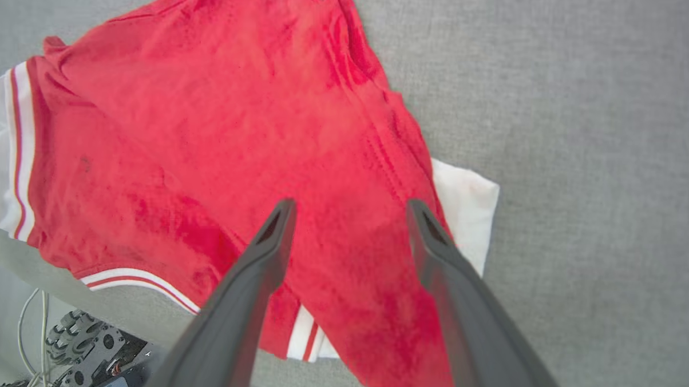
In the actual world, the surface at (224, 300) is how far from the surface at (91, 211), in cm? Round it. Tell me briefly.
Answer: Looks like 22 cm.
Out of the surface at (260, 258) and the surface at (407, 264), which one is the farther away? Answer in a sentence.
Answer: The surface at (407, 264) is further.
How long would a straight line from the surface at (260, 258) to the surface at (486, 80) be, in cm? Round it. Answer in a sentence.
Answer: It's about 15 cm.
Guess how far the surface at (232, 161) is from the lens. (Unit: cm) Round it. Tell me briefly.
Answer: 17 cm.
closest to cam between the surface at (320, 185) and the surface at (224, 300)? Tell me briefly.
Answer: Closer: the surface at (224, 300)
does the camera sit more than 9.3 cm from the surface at (91, 211)
Return a boolean.
Answer: true
dist the surface at (232, 161) to the surface at (320, 185), in cm? Round it. Answer in a sentence.
Answer: My estimate is 6 cm.
